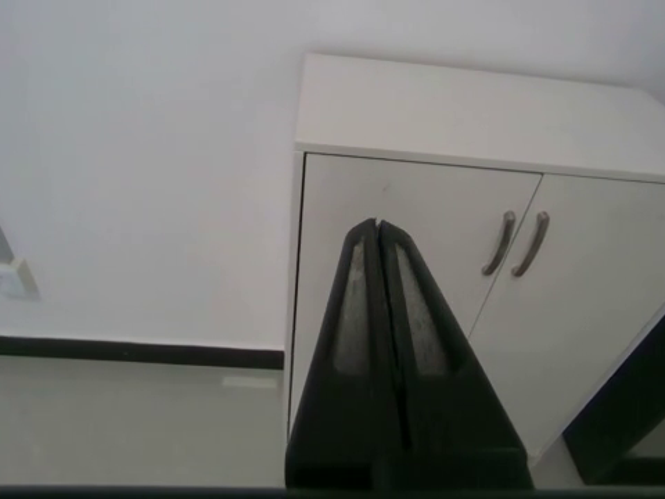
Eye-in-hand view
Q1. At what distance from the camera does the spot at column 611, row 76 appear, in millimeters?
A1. 594 mm.

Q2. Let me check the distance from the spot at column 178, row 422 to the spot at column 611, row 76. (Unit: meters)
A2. 0.910 m.

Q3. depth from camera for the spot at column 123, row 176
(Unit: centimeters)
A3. 67.4 cm.

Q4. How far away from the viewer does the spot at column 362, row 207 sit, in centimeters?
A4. 41.3 cm.

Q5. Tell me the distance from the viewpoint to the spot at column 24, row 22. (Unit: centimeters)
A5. 54.3 cm.

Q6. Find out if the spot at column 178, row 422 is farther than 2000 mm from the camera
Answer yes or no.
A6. No.

